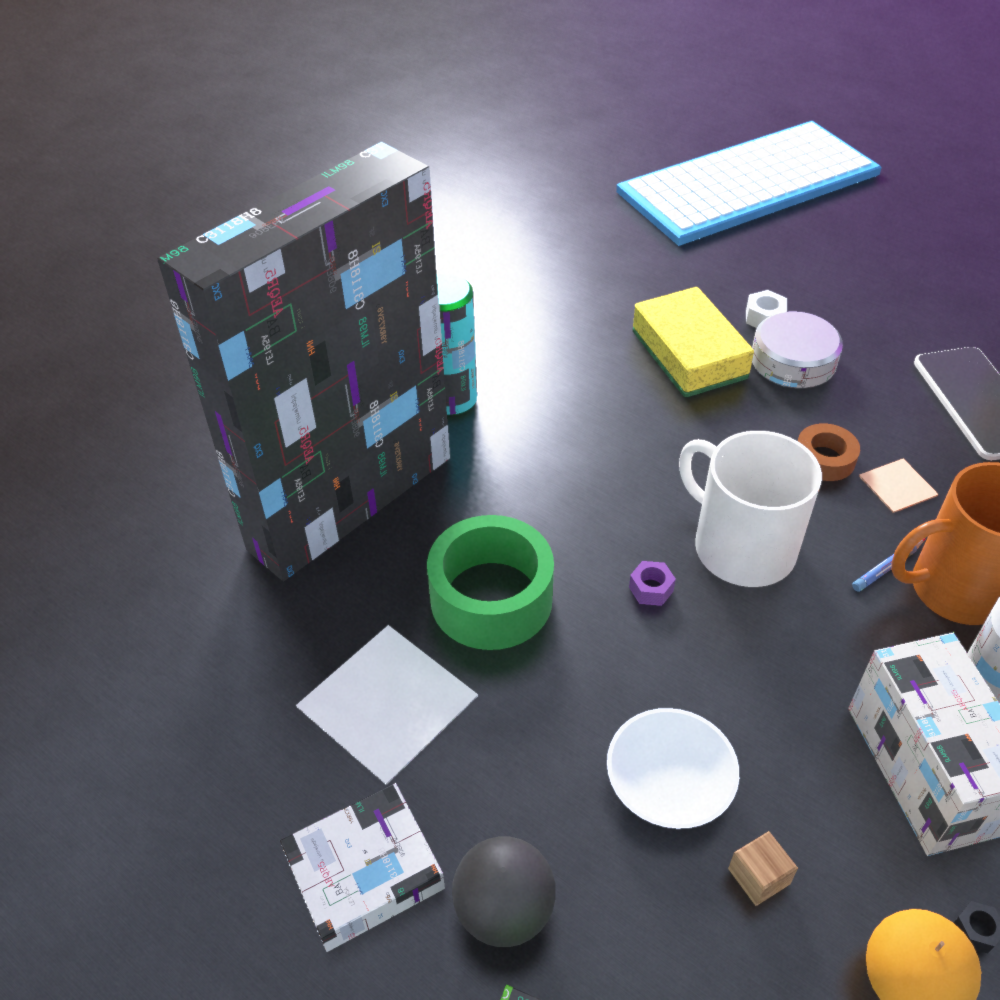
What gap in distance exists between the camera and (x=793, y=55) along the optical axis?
151.1cm

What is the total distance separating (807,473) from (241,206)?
0.78 m

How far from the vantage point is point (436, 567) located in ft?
2.73

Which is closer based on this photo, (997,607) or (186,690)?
(997,607)

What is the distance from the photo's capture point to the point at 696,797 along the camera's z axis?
748 mm

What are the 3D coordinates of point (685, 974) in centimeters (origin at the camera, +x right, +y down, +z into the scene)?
(11.9, 30.3, 67.1)

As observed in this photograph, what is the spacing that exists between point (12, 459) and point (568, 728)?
0.59 meters

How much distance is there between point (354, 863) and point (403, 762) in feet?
0.31

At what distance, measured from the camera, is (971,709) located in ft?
2.31

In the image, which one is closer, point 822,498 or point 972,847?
point 972,847

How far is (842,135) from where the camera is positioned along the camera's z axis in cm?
136.1

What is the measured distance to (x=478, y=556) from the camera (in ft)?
2.91

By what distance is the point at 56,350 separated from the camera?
1.09 meters

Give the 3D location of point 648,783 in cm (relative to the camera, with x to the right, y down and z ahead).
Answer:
(10.7, 20.4, 75.5)

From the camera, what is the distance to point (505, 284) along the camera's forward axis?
45.61 inches

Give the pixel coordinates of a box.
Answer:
(362,866)

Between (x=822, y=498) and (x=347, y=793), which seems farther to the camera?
(x=822, y=498)

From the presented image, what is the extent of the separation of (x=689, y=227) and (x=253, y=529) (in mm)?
636
